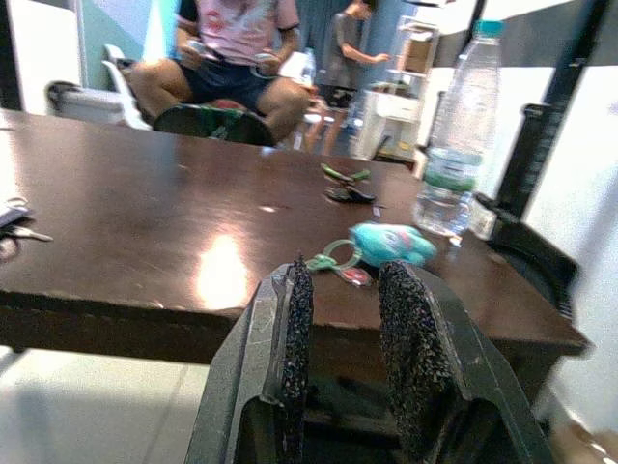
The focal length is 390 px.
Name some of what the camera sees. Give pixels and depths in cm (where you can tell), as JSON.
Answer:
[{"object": "turquoise keyring", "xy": [385, 246]}, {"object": "table", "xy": [145, 232], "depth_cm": 44.8}]

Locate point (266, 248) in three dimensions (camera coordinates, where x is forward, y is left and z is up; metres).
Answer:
(0.448, 0.049, -0.025)

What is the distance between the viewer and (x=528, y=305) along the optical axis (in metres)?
0.41

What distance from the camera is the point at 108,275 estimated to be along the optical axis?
357mm

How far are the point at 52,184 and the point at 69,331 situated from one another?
296 mm

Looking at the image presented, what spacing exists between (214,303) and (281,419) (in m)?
0.29

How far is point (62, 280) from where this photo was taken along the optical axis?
1.115 ft

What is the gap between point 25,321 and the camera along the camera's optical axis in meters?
0.33

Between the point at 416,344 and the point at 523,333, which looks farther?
the point at 523,333

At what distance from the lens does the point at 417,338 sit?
7.8 cm

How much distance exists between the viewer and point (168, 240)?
17.21 inches

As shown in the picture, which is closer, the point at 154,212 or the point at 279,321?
the point at 279,321

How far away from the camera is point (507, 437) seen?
0.199 ft

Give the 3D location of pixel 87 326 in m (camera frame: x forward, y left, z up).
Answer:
(0.331, 0.188, -0.084)

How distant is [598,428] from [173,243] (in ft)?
3.65

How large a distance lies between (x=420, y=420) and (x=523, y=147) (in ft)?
3.85

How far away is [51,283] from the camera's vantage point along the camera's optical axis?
0.33m

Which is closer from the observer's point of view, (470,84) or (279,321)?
(279,321)
